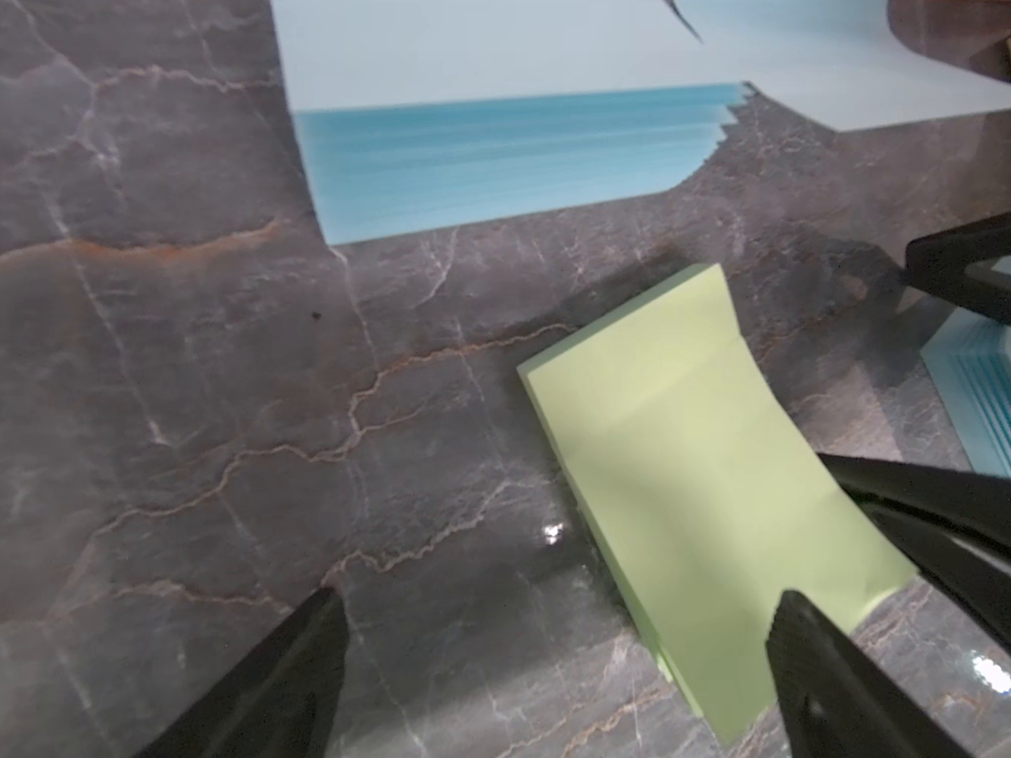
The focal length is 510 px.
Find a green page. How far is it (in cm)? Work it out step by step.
Pixel: (723, 519)
Endpoints: (609, 564), (803, 438)
Size in pixels = √((803 − 609)² + (564 − 438)²) = 231 px
Real size ≈ 5.1 cm
Distance = focal length × real size / size in pixels = 510 × 5.1 / 231 = 11.3 cm
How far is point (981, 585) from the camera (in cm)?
9.9
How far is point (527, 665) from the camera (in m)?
0.115
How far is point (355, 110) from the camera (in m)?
0.068
